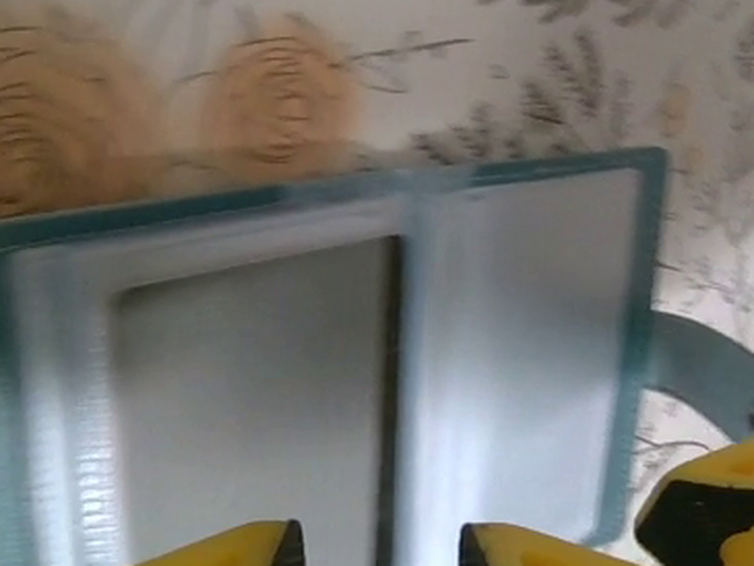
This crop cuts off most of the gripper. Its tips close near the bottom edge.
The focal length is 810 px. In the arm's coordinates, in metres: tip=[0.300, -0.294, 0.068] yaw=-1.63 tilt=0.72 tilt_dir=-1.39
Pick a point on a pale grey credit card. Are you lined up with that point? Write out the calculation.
Pale grey credit card: at (259, 428)
Spot straight below the gripper: (205, 429)
Error right in the picture ≈ 0.009 m
Error up in the picture ≈ -0.003 m
Picture right, in the arm's axes = (cos(yaw), sin(yaw)) = (cos(-1.63), sin(-1.63)) = (-0.059, -0.998)
Picture up, in the arm's axes = (-sin(yaw), cos(yaw)) = (0.998, -0.059)
Move = error right × picture right + error up × picture up = 0.009 × (-0.059, -0.998) + (-0.003) × (0.998, -0.059) = (-0.004, -0.009) m
Goal = tip + move = (0.300, -0.294) + (-0.004, -0.009) = (0.296, -0.303) m
Distance to move = √((-0.004)² + (-0.009)²) = 0.010 m
Lined up (within 0.02 m)? 0.010 < 0.02, so yes
